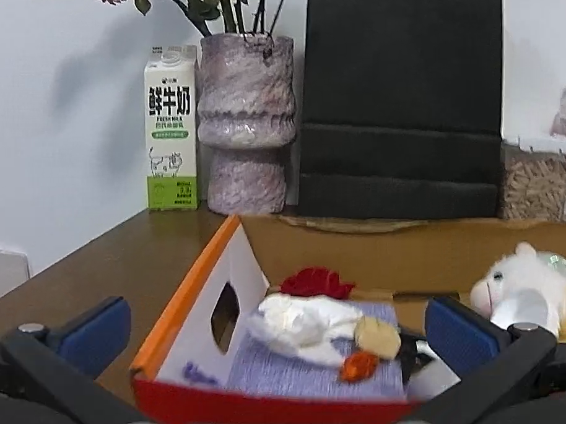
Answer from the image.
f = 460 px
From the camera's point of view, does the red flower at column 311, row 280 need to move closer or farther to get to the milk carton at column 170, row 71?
Farther.

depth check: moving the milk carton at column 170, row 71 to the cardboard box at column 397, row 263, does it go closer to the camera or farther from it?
Closer.

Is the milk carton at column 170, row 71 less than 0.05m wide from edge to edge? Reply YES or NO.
NO.

